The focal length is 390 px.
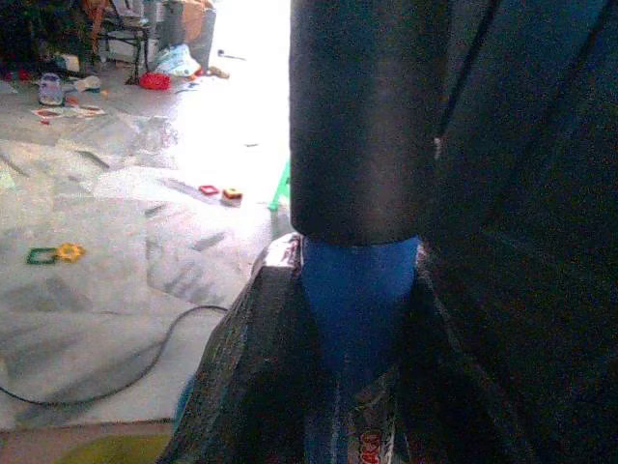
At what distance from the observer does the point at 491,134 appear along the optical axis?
58.6 cm

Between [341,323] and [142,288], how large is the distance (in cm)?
123.1

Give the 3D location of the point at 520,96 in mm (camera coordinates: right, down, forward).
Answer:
(297, -185, 551)

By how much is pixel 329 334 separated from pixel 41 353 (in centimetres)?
111.1

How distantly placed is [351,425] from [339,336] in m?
0.02

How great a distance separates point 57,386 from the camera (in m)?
0.88

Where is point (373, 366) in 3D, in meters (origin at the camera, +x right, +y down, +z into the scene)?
(0.012, 0.026, 0.075)

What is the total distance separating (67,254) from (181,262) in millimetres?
341

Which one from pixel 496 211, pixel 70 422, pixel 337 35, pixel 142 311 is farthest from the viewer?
pixel 142 311

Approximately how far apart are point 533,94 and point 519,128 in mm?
47

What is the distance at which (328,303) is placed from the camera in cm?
6.9

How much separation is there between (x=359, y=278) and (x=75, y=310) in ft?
3.94

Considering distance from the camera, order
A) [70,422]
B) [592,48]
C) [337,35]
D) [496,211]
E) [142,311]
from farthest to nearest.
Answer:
[142,311] > [70,422] > [496,211] > [592,48] > [337,35]

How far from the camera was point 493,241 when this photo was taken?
0.64m

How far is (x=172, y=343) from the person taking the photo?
104.1 cm

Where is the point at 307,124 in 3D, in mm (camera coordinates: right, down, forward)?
(0, -16, 61)

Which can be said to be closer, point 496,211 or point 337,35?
point 337,35

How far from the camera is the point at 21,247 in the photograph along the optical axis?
1207 millimetres

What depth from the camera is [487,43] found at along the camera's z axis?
54.9 centimetres

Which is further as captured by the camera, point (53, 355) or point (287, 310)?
point (53, 355)

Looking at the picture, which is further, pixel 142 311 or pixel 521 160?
pixel 142 311

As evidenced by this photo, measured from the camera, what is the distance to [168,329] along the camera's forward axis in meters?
1.08

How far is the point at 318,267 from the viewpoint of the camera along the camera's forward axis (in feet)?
0.22
